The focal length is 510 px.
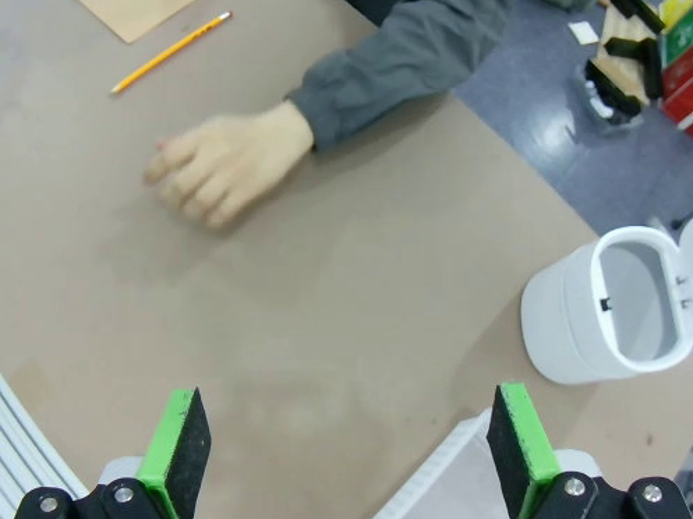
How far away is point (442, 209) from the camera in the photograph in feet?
1.765

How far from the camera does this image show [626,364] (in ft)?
1.235

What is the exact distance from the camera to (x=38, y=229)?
1.526 feet

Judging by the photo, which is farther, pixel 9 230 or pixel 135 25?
pixel 135 25

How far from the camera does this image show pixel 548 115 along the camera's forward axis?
171.8 centimetres

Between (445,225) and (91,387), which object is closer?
(91,387)

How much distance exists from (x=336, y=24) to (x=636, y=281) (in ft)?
1.532

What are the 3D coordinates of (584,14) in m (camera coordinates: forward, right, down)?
(1.940, 1.082, -1.117)

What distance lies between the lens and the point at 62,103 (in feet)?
1.669

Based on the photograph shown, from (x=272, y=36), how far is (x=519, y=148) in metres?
1.277

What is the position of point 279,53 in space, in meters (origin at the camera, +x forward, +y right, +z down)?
(0.566, -0.081, -0.245)

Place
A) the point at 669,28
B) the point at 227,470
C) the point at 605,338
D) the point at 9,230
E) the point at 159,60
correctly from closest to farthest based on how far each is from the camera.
the point at 605,338 < the point at 227,470 < the point at 9,230 < the point at 159,60 < the point at 669,28

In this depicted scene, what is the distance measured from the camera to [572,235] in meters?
0.556

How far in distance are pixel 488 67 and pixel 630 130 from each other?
0.652 m

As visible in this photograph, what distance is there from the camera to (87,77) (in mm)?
523

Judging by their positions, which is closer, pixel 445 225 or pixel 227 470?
pixel 227 470

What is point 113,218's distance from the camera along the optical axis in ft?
1.581

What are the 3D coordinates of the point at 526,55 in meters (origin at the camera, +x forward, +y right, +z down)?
(1.789, 0.702, -0.802)

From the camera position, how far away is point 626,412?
0.504m

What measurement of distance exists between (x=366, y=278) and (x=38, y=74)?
1.543ft

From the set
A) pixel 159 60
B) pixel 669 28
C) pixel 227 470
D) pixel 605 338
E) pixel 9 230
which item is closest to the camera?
pixel 605 338

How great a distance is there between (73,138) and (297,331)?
12.99 inches

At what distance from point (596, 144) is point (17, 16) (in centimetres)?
183.4
